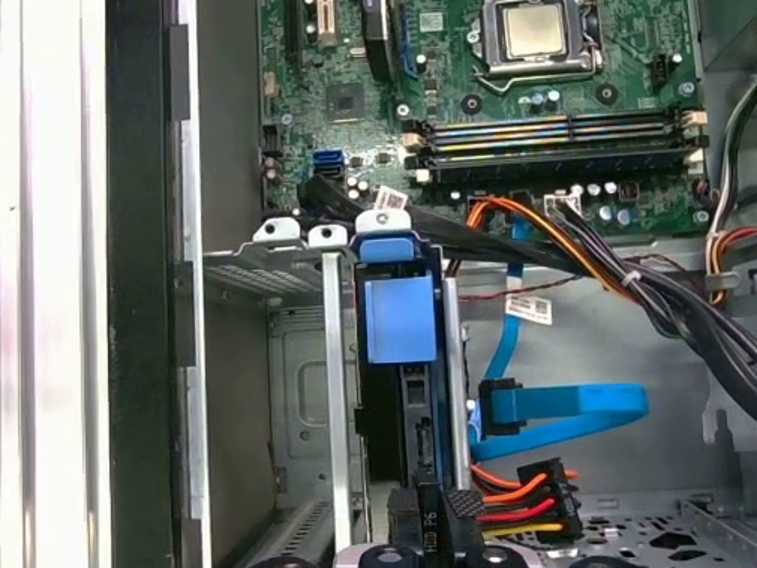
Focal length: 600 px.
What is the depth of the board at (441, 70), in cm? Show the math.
Physical size: about 24.6 cm
Endpoints: (263, 70), (694, 70)
Apparent size = 694 - 263 = 431 px
Distance from the camera = focal length * physical size / apparent size = 600 * 24.6 / 431 = 34.2 cm
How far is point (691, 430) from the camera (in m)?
0.328
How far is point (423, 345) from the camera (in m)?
0.186
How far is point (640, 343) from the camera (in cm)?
33.5
